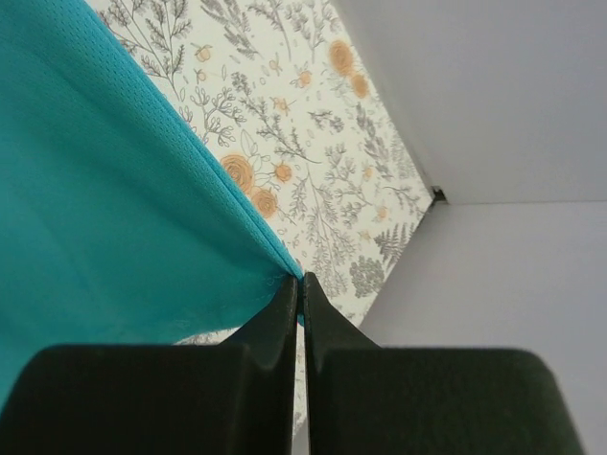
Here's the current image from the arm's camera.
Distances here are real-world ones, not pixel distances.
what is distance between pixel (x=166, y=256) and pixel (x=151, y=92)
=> roughly 6.7 centimetres
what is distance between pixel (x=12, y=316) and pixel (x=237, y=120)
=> roughly 23.7 centimetres
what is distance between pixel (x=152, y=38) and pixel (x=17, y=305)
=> roughly 22.4 centimetres
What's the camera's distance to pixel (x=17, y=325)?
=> It's 17.3 centimetres away.
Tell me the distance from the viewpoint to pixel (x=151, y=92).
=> Pixel (x=151, y=92) sits about 12.9 centimetres away.
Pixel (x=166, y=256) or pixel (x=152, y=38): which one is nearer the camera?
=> The closer one is pixel (x=166, y=256).
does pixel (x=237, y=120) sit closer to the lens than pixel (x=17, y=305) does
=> nope
